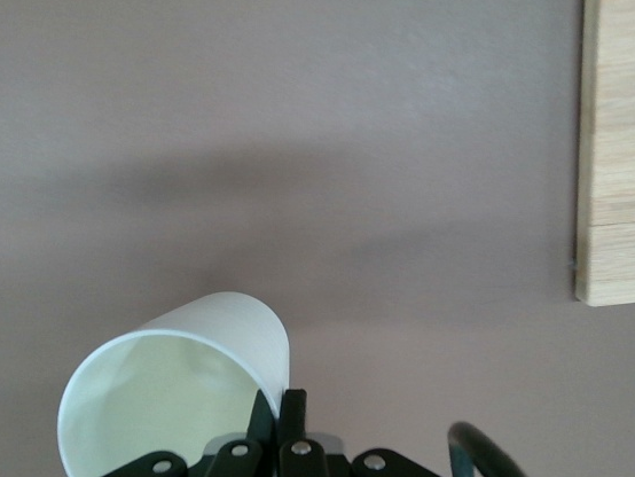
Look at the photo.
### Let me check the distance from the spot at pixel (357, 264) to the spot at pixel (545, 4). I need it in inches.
7.4

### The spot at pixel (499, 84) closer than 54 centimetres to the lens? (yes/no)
Yes.

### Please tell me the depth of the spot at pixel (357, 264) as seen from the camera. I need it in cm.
29.9

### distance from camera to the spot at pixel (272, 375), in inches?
6.0

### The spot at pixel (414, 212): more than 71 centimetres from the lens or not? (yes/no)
No.

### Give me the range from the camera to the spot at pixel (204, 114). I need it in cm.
27.6

